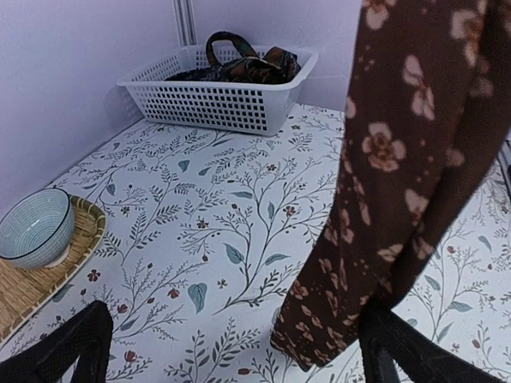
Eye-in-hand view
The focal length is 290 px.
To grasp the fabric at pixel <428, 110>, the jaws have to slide right.
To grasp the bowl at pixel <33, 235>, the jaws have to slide left.
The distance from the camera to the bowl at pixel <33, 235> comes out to 295 mm.
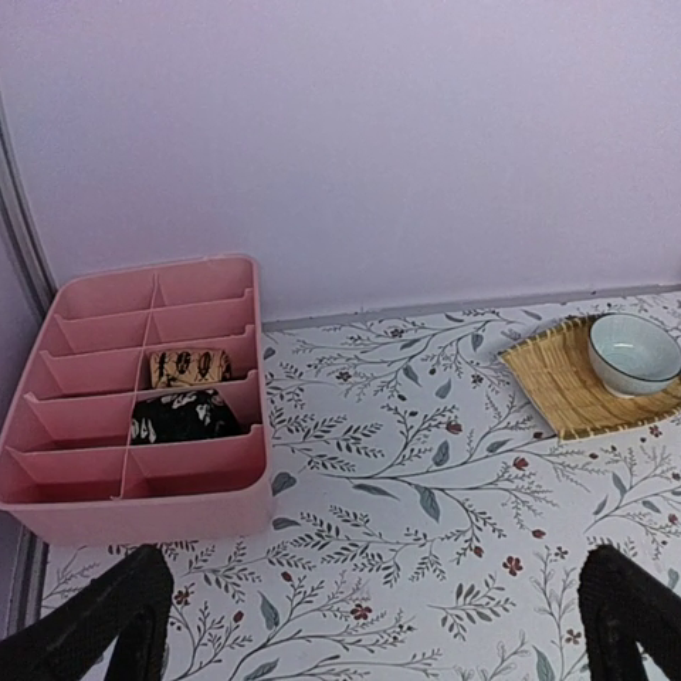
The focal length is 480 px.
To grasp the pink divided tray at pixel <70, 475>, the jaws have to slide left.
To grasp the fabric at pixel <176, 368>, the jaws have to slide left.
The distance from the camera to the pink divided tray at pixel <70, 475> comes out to 346 mm.
